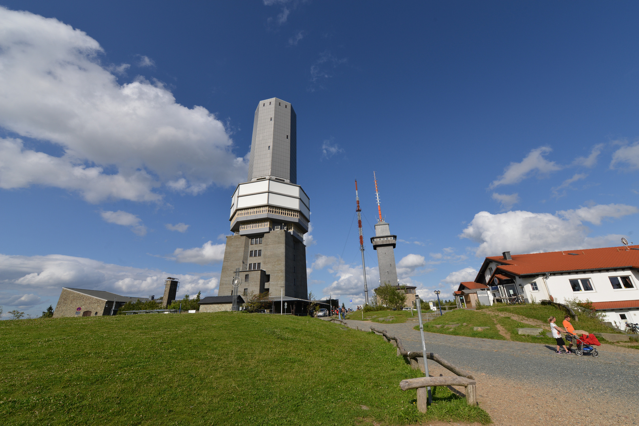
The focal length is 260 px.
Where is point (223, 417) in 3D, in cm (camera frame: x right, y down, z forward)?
(-238, 511, 657)

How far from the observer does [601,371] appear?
11000mm

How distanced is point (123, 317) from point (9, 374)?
13457 millimetres

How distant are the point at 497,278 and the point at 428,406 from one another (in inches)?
1516

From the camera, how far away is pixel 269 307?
174ft

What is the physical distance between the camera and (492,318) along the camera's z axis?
983 inches

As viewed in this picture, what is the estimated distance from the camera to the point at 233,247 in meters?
68.2

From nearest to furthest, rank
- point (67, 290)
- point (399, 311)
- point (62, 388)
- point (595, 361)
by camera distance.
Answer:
point (62, 388), point (595, 361), point (399, 311), point (67, 290)

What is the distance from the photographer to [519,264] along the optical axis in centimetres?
3450

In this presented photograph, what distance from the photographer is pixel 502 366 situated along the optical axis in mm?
12266

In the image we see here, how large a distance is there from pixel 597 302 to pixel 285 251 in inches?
2112

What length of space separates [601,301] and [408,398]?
33728 millimetres

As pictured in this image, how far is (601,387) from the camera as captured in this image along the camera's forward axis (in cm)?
898

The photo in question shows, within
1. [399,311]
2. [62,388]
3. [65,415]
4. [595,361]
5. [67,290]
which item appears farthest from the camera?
[67,290]

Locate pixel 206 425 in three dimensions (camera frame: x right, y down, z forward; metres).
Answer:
(-2.65, 4.98, 6.18)

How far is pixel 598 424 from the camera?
6414 millimetres

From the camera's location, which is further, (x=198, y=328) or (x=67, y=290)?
(x=67, y=290)

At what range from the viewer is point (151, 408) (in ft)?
21.8

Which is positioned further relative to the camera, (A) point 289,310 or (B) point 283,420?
(A) point 289,310

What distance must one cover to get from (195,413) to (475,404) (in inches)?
288

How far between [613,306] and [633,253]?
9117 millimetres

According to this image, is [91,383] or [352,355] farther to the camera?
[352,355]

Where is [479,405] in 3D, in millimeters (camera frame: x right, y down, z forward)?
(4578, 5517, 7566)
